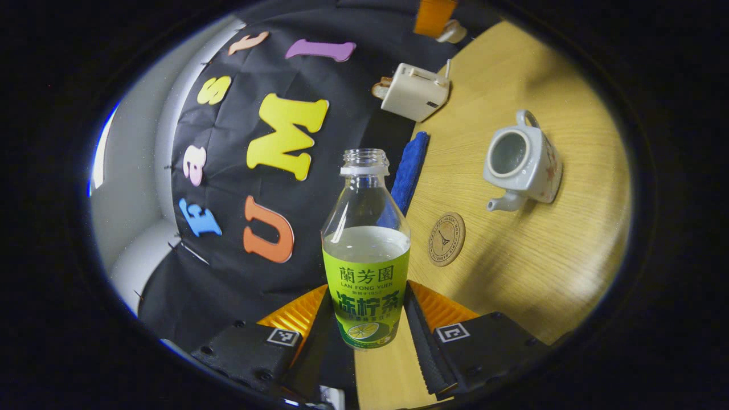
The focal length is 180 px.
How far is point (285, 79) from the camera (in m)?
0.511
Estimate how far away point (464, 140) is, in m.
0.263
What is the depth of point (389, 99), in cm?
42.0
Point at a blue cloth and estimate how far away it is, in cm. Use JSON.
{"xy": [413, 154], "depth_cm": 46.4}
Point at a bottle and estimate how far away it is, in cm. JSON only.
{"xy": [365, 231], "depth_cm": 10.2}
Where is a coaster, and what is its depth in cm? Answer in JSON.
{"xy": [446, 240], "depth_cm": 25.2}
